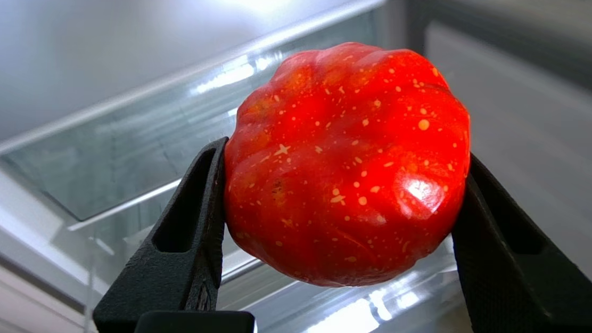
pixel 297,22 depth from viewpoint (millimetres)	316
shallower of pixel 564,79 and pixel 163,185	pixel 564,79
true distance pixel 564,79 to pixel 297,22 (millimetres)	219
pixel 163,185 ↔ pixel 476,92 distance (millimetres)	392
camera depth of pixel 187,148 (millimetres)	450
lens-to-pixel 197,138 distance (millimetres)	447
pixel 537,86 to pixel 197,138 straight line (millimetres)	369
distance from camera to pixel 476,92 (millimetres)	312
